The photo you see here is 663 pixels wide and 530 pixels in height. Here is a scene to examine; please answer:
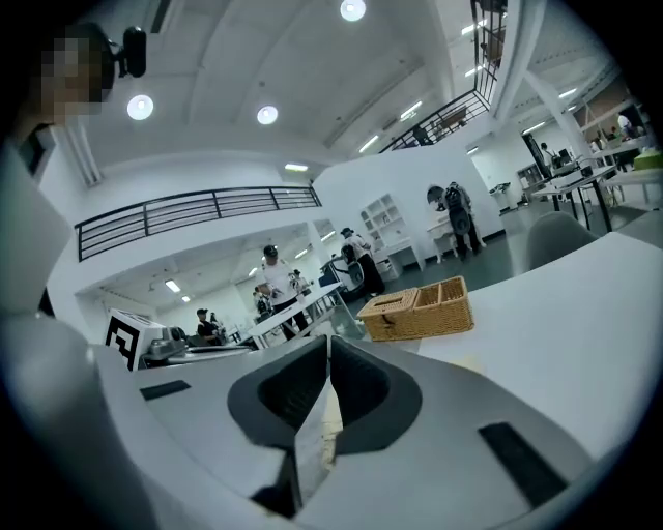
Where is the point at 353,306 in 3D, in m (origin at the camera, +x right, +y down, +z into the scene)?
(0.445, 0.920, 3.030)

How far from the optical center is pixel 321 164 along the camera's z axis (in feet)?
18.941

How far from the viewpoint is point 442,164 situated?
8.373 feet

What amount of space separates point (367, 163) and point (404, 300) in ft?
13.372

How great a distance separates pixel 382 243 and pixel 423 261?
3.507 feet

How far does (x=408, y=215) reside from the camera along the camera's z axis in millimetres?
3281

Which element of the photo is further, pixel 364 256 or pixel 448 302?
pixel 364 256

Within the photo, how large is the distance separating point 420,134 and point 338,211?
390.0cm

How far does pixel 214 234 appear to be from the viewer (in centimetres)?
260.1

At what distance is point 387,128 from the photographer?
5725 mm

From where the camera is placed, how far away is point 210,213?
280.3 cm

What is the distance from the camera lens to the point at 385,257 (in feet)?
11.498

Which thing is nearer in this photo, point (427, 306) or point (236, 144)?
point (427, 306)

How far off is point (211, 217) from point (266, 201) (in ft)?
4.826

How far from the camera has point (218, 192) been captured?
2894mm

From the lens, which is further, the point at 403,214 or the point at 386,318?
the point at 403,214

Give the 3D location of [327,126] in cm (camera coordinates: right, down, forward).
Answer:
(-14.5, -539.2, 512.0)

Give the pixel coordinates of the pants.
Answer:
(332,425)
